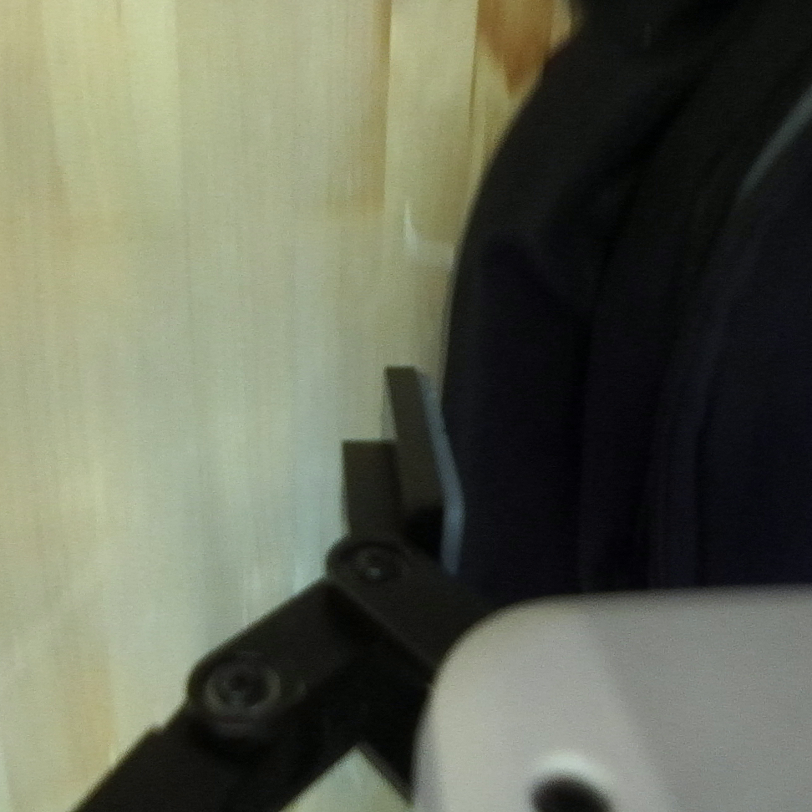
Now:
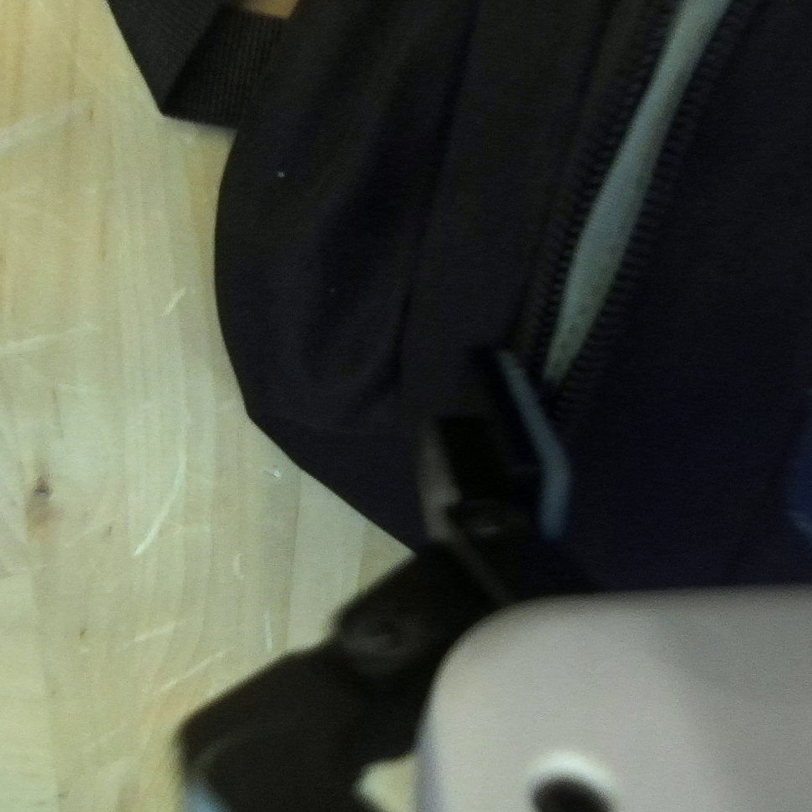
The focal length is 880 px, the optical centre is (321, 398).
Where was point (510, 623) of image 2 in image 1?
on the gripper
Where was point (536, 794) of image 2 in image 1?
on the gripper
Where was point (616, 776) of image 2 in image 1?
on the gripper
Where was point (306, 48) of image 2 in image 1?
moved
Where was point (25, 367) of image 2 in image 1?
out of view
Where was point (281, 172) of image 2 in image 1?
moved
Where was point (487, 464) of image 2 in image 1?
on the gripper
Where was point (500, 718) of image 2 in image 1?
on the gripper
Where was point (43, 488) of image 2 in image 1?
out of view
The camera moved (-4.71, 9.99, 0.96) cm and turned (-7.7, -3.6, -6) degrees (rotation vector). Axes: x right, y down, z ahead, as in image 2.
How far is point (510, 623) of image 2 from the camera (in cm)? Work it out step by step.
In image 1: it moves with the camera, so can't triangulate
Depth by eye ≈ 8.0 cm
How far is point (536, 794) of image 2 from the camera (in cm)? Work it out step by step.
In image 1: it moves with the camera, so can't triangulate
Depth by eye ≈ 6.6 cm
